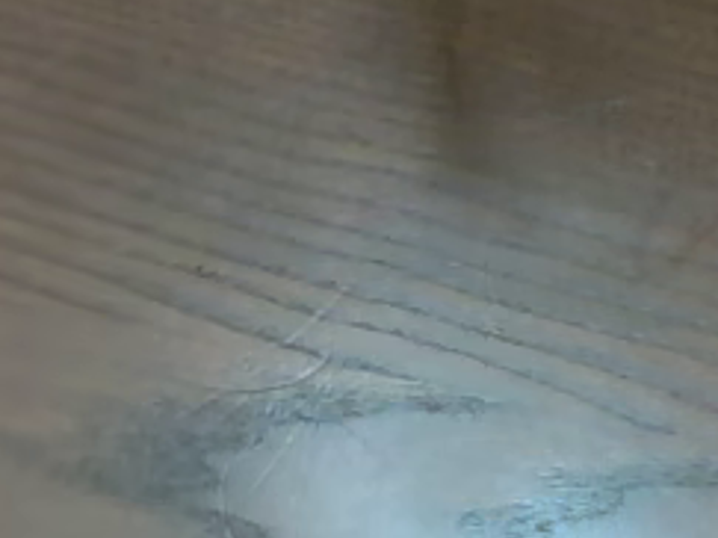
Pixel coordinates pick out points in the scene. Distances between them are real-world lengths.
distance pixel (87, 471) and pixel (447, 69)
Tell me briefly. The distance from pixel (87, 471) to pixel (447, 69) is 13.4 cm.
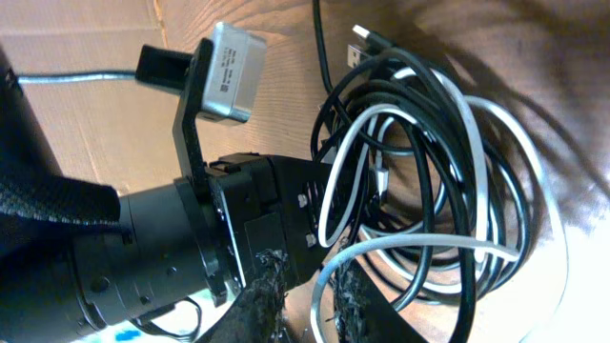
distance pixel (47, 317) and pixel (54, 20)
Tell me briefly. The distance from pixel (47, 317) to pixel (54, 20) is 74.8 cm.
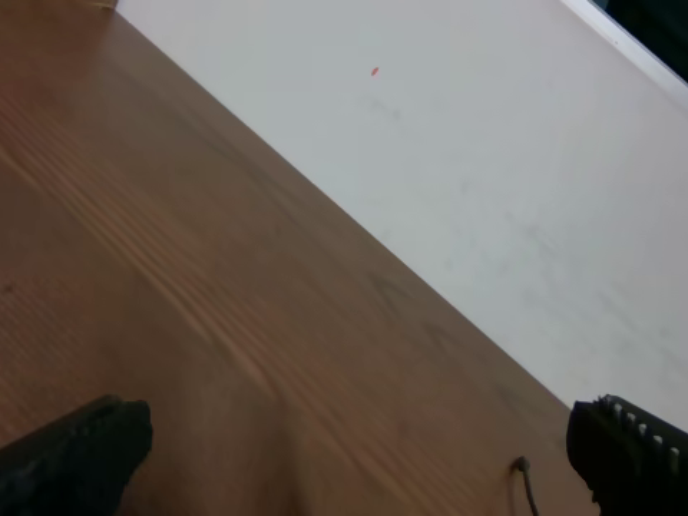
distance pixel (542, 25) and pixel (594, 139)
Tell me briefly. The distance from pixel (542, 25) to pixel (594, 139) is 13.9 cm.
